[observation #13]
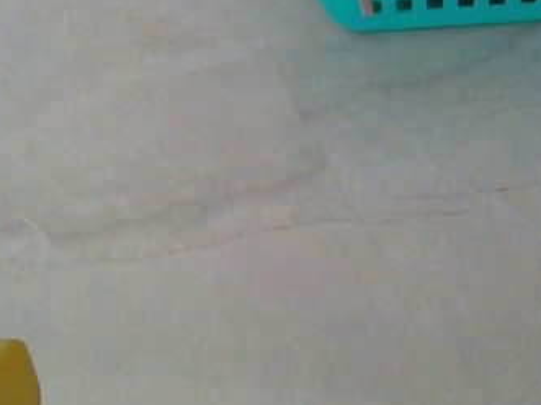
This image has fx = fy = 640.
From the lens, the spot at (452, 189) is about 19.3 centimetres away.
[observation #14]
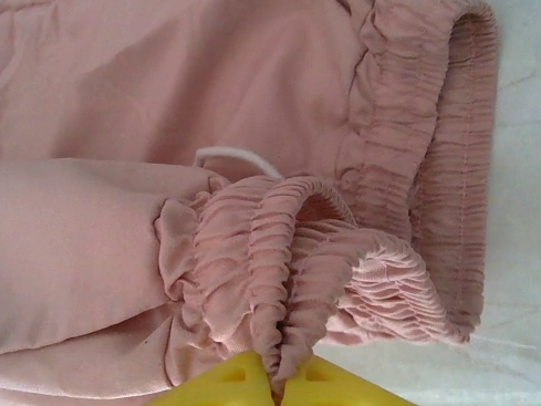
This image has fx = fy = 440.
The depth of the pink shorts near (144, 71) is 28.4 centimetres.
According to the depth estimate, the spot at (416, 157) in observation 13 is 20.2 centimetres from the camera.
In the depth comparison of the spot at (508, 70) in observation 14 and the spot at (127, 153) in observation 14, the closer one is the spot at (508, 70) in observation 14.
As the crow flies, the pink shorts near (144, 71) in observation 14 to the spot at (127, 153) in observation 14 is 5.5 centimetres.
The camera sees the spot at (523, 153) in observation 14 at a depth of 18.8 centimetres.
